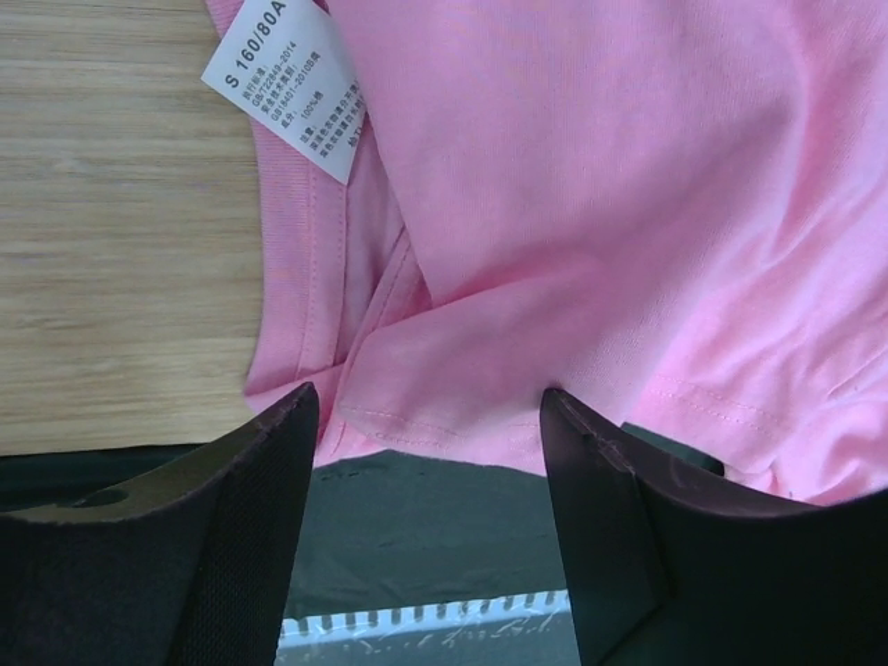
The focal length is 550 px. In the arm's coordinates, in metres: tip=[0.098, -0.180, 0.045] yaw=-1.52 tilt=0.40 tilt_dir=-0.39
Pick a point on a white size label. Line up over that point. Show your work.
White size label: at (279, 63)
Going straight down, the gripper lands at: (427, 381)
Offset right in the picture ≈ -0.031 m
Offset up in the picture ≈ 0.082 m
Picture right, in the arm's axes = (cos(yaw), sin(yaw)) = (cos(-1.52), sin(-1.52)) = (0.051, -0.999)
Picture up, in the arm's axes = (-sin(yaw), cos(yaw)) = (0.999, 0.051)
Move = offset right × picture right + offset up × picture up = -0.031 × (0.051, -0.999) + 0.082 × (0.999, 0.051) = (0.080, 0.035) m
New position = tip + move = (0.098, -0.180) + (0.080, 0.035) = (0.178, -0.145) m
Distance to move = √(0.080² + 0.035²) = 0.087 m
Lined up before moving (within 0.02 m)? 0.087 ≥ 0.02, so no
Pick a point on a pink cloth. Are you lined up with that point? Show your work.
Pink cloth: at (618, 201)
Going straight down, the gripper lands at: (427, 381)
Offset right in the picture ≈ 0.051 m
Offset up in the picture ≈ 0.050 m
Picture right, in the arm's axes = (cos(yaw), sin(yaw)) = (cos(-1.52), sin(-1.52)) = (0.051, -0.999)
Picture up, in the arm's axes = (-sin(yaw), cos(yaw)) = (0.999, 0.051)
Move = offset right × picture right + offset up × picture up = 0.051 × (0.051, -0.999) + 0.050 × (0.999, 0.051) = (0.053, -0.048) m
New position = tip + move = (0.098, -0.180) + (0.053, -0.048) = (0.151, -0.228) m
Distance to move = √(0.053² + (-0.048)²) = 0.072 m
Lined up (within 0.02 m)? 0.072 ≥ 0.02, so no
